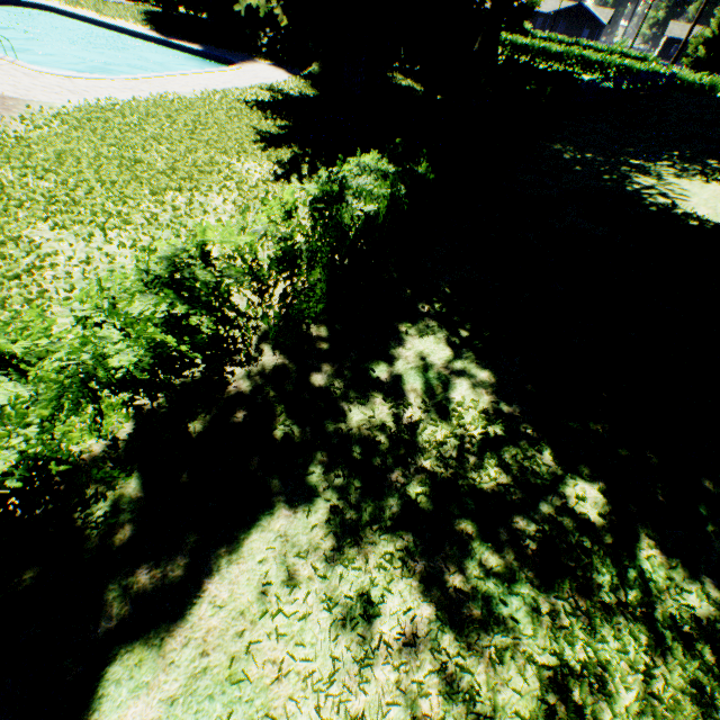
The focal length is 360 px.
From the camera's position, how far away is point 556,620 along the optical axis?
306cm

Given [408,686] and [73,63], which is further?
[73,63]

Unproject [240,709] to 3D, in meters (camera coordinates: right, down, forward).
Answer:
(-0.88, 2.58, 2.66)

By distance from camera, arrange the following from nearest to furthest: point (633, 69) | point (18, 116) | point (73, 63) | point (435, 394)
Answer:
point (435, 394), point (18, 116), point (73, 63), point (633, 69)

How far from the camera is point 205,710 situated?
2639 mm

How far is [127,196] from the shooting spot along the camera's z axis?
791 cm

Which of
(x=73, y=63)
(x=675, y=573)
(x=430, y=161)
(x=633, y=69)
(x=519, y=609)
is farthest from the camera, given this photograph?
(x=633, y=69)

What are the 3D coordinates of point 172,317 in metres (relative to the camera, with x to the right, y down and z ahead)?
(-1.72, -0.39, 3.31)

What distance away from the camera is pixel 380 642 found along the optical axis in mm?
2982

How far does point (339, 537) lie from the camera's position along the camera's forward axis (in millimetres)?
3584

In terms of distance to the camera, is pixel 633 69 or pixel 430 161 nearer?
pixel 430 161

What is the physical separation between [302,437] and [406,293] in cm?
367

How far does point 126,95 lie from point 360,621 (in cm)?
1757

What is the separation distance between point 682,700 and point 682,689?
0.07 m

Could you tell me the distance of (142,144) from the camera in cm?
1002

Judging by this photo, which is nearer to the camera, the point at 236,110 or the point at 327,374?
the point at 327,374

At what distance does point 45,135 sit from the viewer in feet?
31.1

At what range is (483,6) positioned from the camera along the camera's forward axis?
16.2 m

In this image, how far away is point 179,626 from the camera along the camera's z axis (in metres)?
2.98

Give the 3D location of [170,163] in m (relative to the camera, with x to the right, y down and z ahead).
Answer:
(-4.95, -5.13, 9.40)

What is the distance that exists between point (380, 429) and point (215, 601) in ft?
7.96

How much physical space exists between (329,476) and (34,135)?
12079 mm

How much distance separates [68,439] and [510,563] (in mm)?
4590
